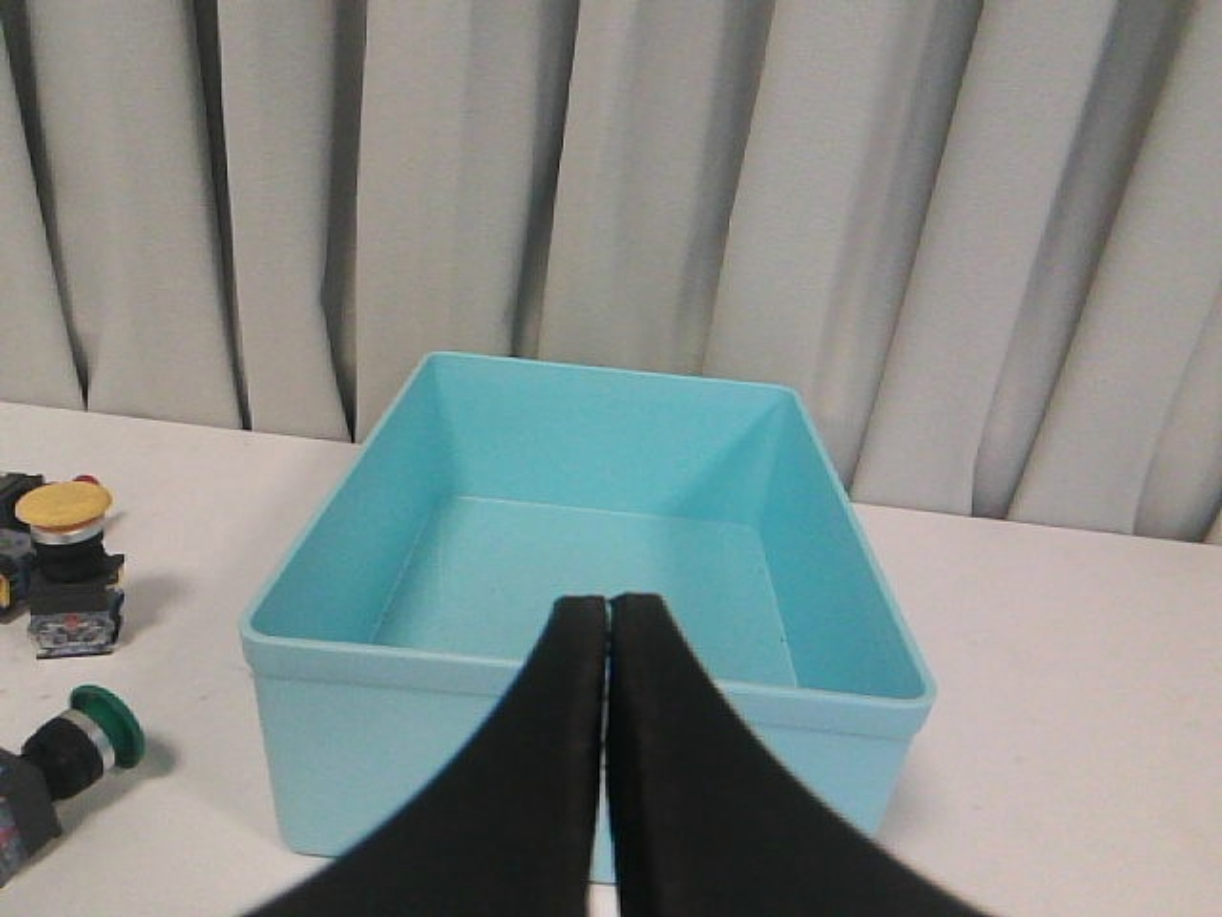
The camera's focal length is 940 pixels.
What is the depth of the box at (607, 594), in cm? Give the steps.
Actual span ≈ 24.6 cm
Opposite edges: (250, 611), (885, 582)
Span in the image = √((885 − 250)² + (611 − 582)²) = 636 px
Depth = focal length × actual span ÷ span in the image = 940 × 24.6 ÷ 636 = 36.4 cm
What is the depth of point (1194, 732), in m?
0.493
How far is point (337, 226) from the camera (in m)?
0.641
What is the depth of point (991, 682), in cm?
51.4
